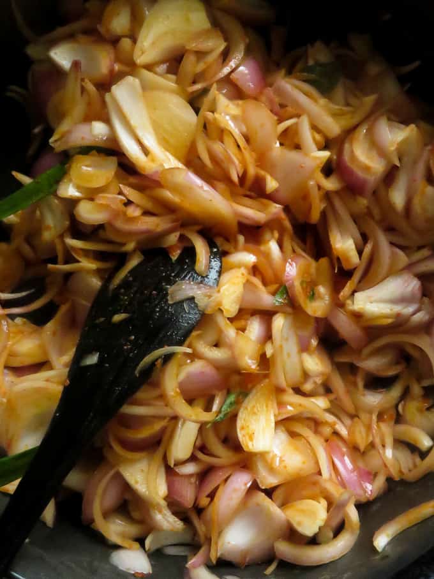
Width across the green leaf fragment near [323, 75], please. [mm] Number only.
16
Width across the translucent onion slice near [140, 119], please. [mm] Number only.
19
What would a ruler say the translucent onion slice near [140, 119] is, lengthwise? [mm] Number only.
49
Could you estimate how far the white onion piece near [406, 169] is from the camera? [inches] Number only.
18.2
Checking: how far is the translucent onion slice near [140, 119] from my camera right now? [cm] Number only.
44.5
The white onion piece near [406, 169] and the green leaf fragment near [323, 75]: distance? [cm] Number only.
6.6
